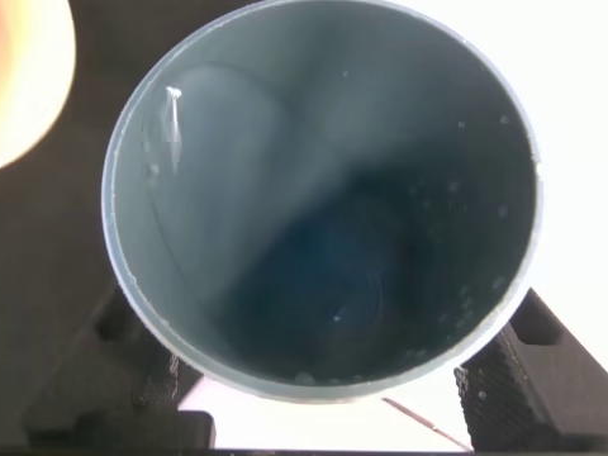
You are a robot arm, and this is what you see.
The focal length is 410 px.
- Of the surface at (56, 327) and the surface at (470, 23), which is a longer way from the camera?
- the surface at (470, 23)
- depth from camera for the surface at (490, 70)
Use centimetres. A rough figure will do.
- 8 cm
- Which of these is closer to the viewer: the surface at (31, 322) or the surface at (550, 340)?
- the surface at (550, 340)
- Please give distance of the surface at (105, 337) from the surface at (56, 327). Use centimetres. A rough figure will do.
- 21 cm
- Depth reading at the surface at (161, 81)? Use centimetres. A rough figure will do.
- 8 cm
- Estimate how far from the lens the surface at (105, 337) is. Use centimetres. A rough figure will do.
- 8 cm
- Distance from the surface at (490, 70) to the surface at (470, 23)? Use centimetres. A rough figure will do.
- 37 cm
